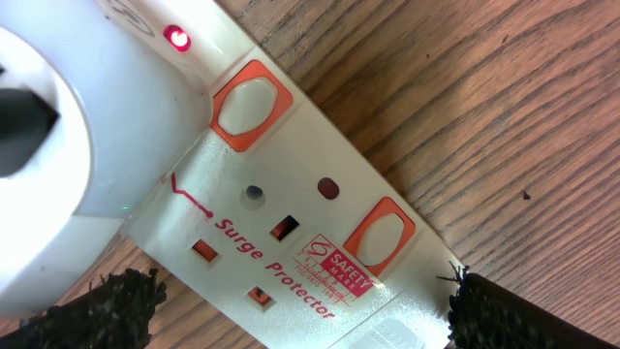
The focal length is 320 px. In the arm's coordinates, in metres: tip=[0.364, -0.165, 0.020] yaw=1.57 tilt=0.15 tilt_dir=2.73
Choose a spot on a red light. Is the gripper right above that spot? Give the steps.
Red light: at (176, 38)
Spot straight below the gripper: (306, 288)
Offset right in the image: about -0.031 m
Offset up in the image: about 0.070 m
Image right, in the arm's axes = (cos(yaw), sin(yaw)) = (cos(1.57), sin(1.57)) = (0.001, 1.000)
Image up, in the arm's axes = (-sin(yaw), cos(yaw)) = (-1.000, 0.001)
Move = offset right * image right + offset up * image up = -0.031 * (0.001, 1.000) + 0.070 * (-1.000, 0.001) = (-0.070, -0.031) m
Target = tip + move = (0.364, -0.165) + (-0.070, -0.031) = (0.294, -0.196) m
Distance to move = sqrt((-0.070)^2 + (-0.031)^2) = 0.077 m
Lined up (within 0.02 m)? 0.077 >= 0.02, so no
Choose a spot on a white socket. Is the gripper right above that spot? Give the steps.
White socket: at (292, 228)
Spot straight below the gripper: (306, 288)
Offset right in the image: about -0.004 m
Offset up in the image: about 0.020 m
Image right, in the arm's axes = (cos(yaw), sin(yaw)) = (cos(1.57), sin(1.57)) = (0.001, 1.000)
Image up, in the arm's axes = (-sin(yaw), cos(yaw)) = (-1.000, 0.001)
Move = offset right * image right + offset up * image up = -0.004 * (0.001, 1.000) + 0.020 * (-1.000, 0.001) = (-0.020, -0.004) m
Target = tip + move = (0.364, -0.165) + (-0.020, -0.004) = (0.344, -0.169) m
Distance to move = sqrt((-0.020)^2 + (-0.004)^2) = 0.02040 m
Lined up (within 0.02 m)? 0.02040 >= 0.02, so no
